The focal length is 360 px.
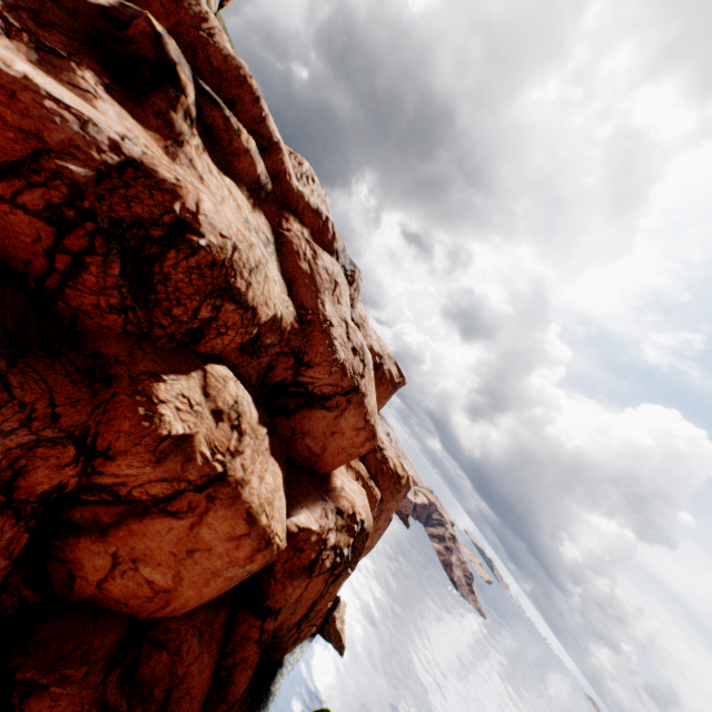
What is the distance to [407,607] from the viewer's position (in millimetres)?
75500

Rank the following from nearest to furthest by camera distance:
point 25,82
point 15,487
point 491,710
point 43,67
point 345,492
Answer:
point 25,82, point 15,487, point 43,67, point 345,492, point 491,710

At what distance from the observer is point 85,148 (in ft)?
52.9

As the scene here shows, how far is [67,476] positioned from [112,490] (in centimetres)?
207

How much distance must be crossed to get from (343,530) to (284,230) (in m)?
27.9

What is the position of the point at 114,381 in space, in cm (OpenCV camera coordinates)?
(-1223, 127, 1800)

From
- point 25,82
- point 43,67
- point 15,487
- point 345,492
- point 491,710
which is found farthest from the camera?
point 491,710

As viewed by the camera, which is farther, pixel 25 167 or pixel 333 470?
pixel 333 470

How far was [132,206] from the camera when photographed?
1705 cm

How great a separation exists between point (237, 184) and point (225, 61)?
9.72 metres

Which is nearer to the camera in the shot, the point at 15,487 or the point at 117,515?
the point at 15,487

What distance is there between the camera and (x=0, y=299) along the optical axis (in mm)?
14875

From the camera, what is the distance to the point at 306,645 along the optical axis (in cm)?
4103

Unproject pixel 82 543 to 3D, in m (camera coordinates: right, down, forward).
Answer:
(-15.18, 10.42, 19.78)

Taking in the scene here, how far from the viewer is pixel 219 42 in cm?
2950

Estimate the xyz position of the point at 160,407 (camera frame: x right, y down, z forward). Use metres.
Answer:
(-10.12, 2.68, 18.45)

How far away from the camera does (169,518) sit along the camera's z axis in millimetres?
20594

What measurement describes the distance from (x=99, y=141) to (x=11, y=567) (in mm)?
20641

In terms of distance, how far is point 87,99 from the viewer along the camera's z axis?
18.3 meters

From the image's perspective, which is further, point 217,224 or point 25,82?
point 217,224

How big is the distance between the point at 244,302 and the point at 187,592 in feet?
59.4

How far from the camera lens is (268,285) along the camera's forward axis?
80.1 ft

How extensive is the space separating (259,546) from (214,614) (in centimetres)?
678
